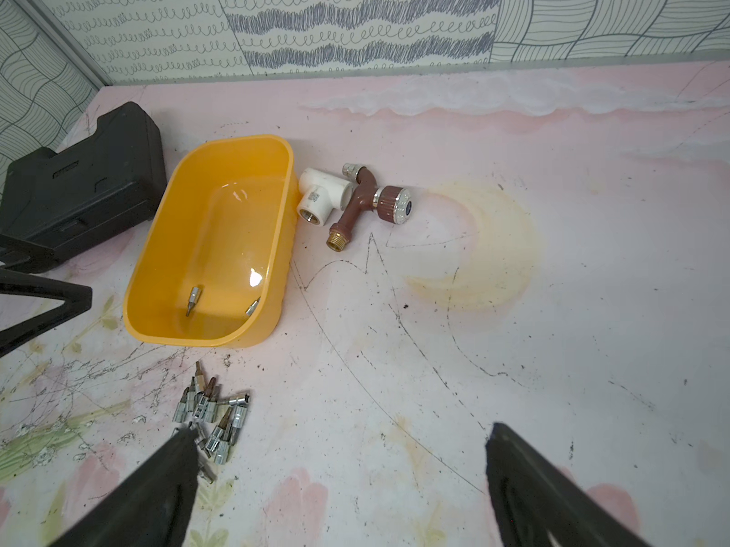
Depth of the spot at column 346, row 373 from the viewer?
around 30.6 centimeters
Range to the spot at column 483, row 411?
around 27.8 centimeters
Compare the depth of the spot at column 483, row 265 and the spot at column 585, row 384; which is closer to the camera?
the spot at column 585, row 384
